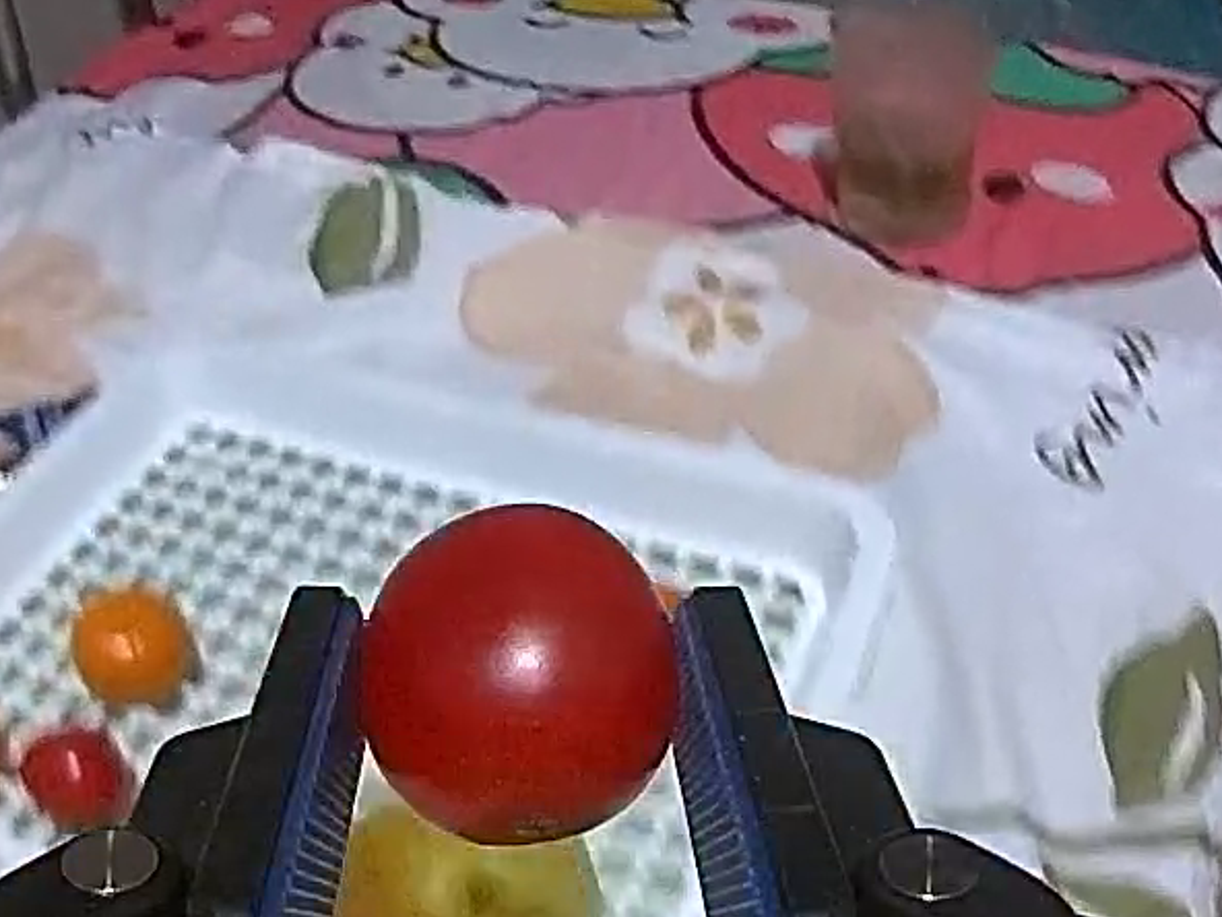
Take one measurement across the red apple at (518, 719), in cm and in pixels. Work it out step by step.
True size ≈ 3.3 cm
Edge pixels: (518, 504), (518, 849)
Apparent size = 849 - 504 = 345 px
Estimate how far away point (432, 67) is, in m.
0.848
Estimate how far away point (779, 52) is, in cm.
82.4
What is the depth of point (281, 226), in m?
0.660
